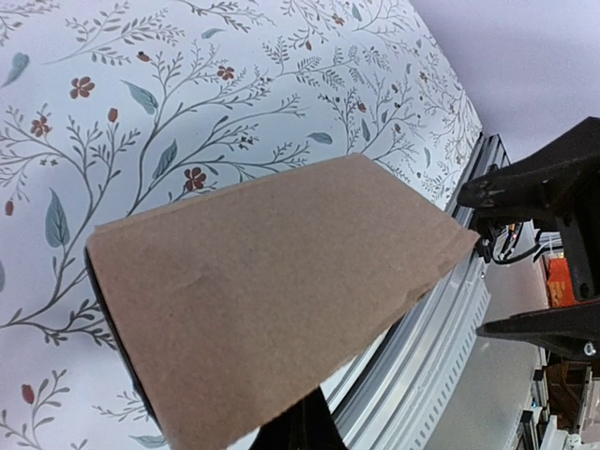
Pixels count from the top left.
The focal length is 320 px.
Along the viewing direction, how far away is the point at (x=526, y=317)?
Roughly 9.1 centimetres.
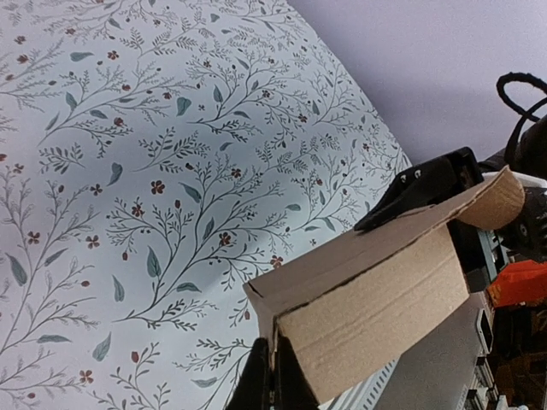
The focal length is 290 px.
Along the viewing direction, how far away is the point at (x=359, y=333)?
Roughly 12.0 centimetres.
